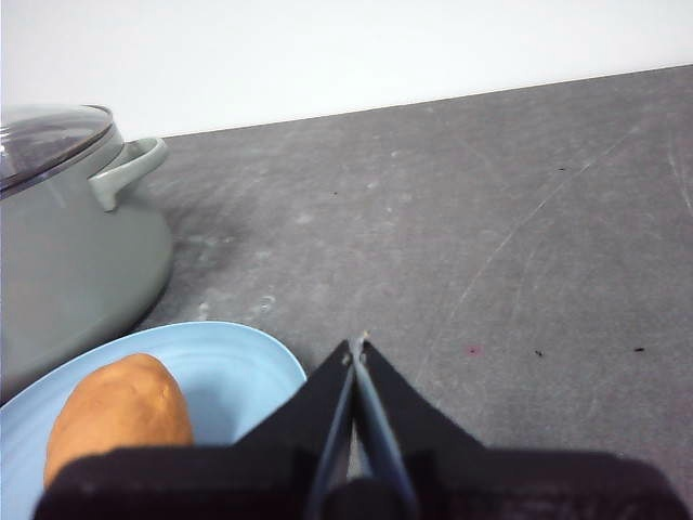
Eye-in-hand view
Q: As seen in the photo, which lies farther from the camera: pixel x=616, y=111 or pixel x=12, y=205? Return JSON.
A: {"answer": "pixel x=616, y=111"}
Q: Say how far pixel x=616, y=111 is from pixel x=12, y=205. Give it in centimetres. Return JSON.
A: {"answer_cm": 57.3}
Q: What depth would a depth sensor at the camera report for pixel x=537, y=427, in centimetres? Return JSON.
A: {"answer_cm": 24.2}
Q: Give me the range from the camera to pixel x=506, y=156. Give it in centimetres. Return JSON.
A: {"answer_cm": 50.5}
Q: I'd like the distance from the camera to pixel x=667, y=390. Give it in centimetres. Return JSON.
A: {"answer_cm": 24.5}
